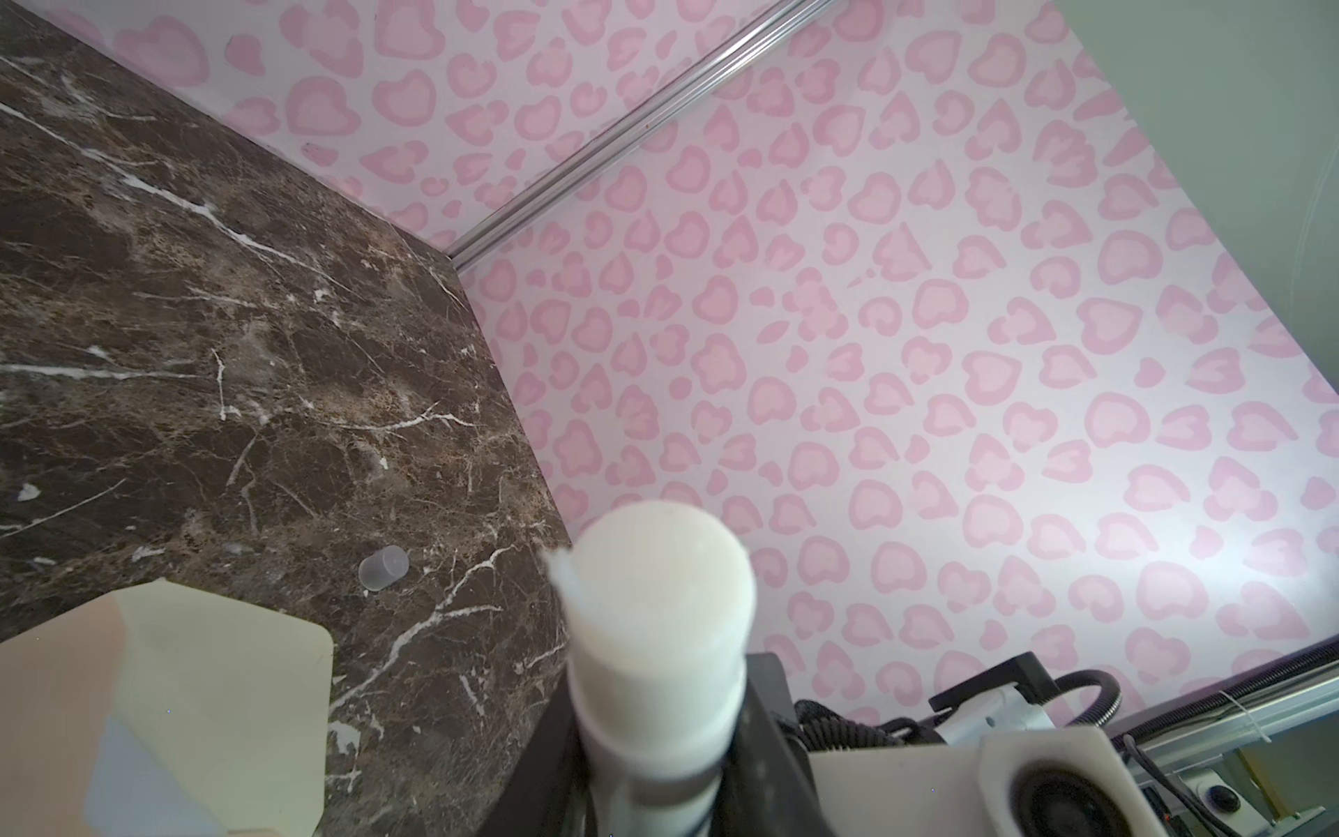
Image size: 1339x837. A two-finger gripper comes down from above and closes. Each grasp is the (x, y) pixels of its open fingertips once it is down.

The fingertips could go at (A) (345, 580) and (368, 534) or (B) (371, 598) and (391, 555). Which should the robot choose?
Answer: B

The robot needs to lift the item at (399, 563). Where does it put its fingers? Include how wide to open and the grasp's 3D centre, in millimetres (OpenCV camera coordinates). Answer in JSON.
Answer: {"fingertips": [[363, 544], [391, 599]], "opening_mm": 46, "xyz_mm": [-215, 113, 367]}

